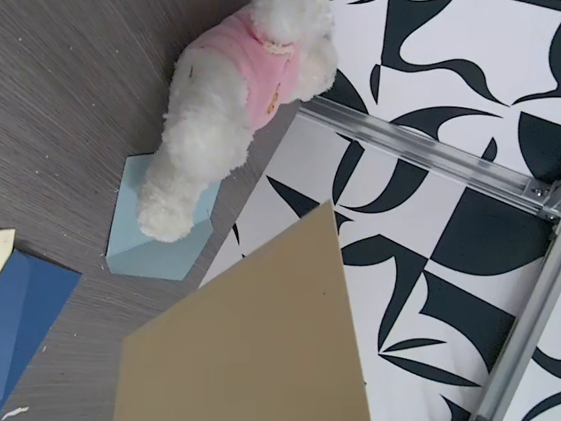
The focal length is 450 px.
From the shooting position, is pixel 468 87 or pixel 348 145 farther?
pixel 348 145

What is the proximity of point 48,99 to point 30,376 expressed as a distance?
0.914 ft

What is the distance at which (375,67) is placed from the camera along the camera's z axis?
0.70 meters

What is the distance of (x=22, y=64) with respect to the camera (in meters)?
0.28

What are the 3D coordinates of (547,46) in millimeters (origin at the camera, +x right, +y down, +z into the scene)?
(272, -161, 536)

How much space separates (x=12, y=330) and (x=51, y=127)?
6.63 inches

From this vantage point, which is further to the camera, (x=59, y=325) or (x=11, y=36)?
(x=59, y=325)

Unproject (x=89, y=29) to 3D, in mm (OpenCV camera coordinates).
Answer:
(-148, -131, 327)

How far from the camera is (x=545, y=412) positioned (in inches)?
27.18

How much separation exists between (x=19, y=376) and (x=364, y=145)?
65.2 centimetres

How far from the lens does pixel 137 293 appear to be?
22.08 inches

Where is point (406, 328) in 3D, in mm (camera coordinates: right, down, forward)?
(186, 173, 745)

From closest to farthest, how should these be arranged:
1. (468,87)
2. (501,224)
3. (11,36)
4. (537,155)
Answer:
(11,36) < (468,87) < (537,155) < (501,224)

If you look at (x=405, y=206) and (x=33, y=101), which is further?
(x=405, y=206)

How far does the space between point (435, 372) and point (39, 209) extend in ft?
2.00

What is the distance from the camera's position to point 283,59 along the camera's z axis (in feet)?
1.41

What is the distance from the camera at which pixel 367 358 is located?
740 millimetres

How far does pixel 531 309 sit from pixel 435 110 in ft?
0.98

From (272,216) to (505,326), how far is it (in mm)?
385

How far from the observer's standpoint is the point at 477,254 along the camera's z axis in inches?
30.17

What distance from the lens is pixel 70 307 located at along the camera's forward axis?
1.450 ft

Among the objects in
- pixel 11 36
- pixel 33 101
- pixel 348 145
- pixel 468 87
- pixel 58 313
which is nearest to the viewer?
pixel 11 36

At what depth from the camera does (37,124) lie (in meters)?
0.32
